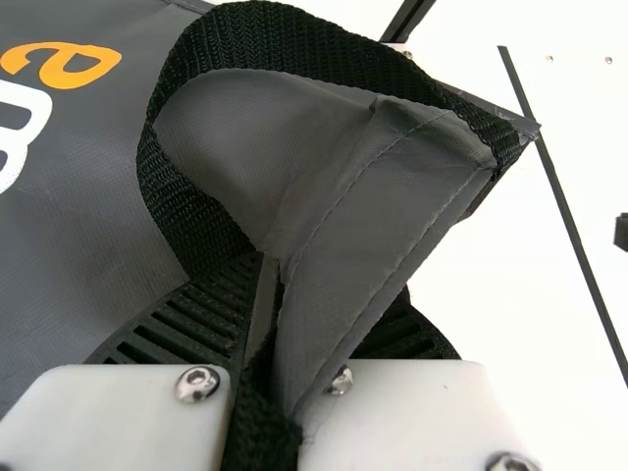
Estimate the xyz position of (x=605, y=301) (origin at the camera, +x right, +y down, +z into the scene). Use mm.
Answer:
(339, 84, 440)

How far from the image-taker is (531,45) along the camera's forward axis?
0.55 metres

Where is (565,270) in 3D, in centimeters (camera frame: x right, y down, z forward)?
(29.2, 4.7, 43.9)

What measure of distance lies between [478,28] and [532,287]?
35.6 centimetres

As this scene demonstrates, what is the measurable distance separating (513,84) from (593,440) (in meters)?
0.43

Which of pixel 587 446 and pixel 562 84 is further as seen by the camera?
pixel 562 84

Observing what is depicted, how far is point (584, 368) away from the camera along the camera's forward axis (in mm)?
408

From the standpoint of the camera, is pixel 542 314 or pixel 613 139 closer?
pixel 542 314

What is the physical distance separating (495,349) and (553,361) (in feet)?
0.24

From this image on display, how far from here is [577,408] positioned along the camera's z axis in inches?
15.45

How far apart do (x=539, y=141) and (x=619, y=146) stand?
141mm

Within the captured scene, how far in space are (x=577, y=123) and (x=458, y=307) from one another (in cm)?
33.8

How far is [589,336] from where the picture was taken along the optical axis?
42.1 cm

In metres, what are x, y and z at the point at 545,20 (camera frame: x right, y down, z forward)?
(0.350, -0.317, 0.574)

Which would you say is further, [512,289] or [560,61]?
[560,61]

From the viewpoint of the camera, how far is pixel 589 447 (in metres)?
0.38

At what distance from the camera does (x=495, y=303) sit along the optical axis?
0.40 metres

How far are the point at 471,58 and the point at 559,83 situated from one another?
146mm

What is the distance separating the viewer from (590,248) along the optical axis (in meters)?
0.46

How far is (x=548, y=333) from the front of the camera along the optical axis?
408 mm

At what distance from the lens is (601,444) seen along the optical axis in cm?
38.8
